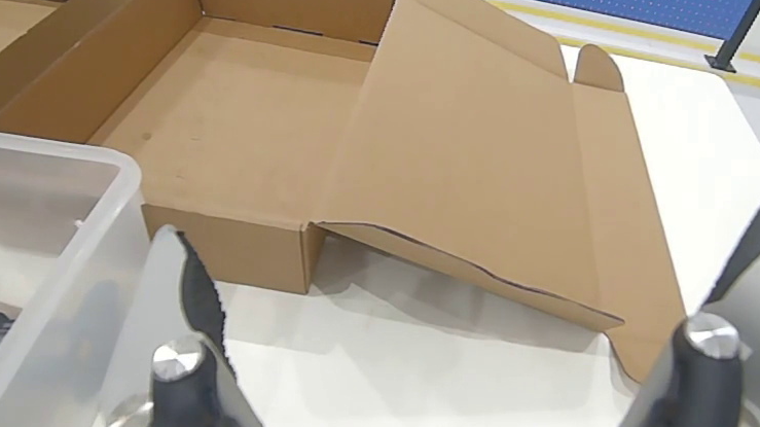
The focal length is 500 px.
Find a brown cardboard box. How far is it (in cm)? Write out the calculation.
Position in the image: (454, 147)
Edge pixels: (54, 63), (655, 206)
Size in pixels = sqrt((655 - 54)^2 + (206 - 63)^2) = 618 px
True size: about 48.2 cm
Depth = focal length * true size / size in pixels = 500 * 48.2 / 618 = 39.0 cm
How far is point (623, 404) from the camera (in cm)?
30.0
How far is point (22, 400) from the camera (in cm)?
17.4
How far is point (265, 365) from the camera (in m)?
0.283
